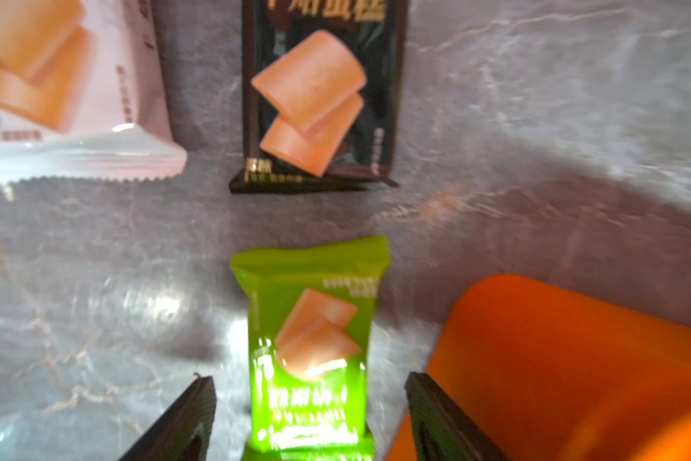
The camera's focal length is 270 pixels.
For alignment with the white packet located at (54, 87), is a rightward move of the end effector required? Answer yes or no. No.
What planar nudge makes the fingers point straight at the green packet located at (308, 330) in centimeters? left: 0 and up: 2
The white packet located at (54, 87) - up or down from the tool axis in the wrist image? up
